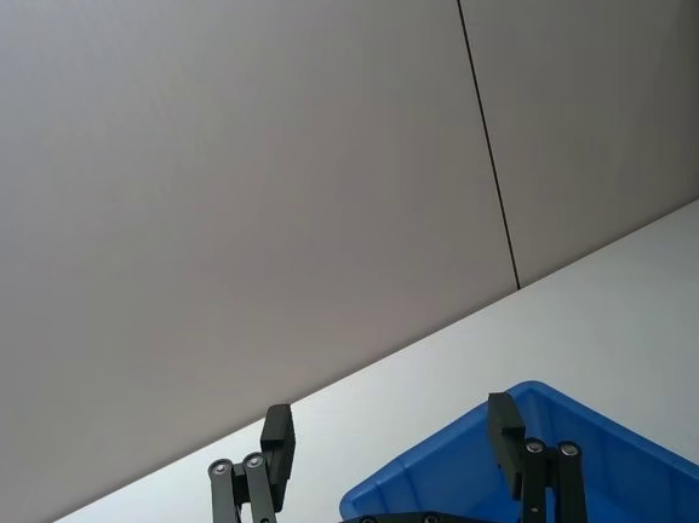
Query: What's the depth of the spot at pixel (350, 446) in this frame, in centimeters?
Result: 49.2 cm
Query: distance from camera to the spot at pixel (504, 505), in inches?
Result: 14.5 in
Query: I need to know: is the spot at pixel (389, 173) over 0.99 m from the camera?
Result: Nope
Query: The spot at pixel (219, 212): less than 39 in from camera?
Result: Yep
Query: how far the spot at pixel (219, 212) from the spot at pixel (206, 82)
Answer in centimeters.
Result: 14.1 cm
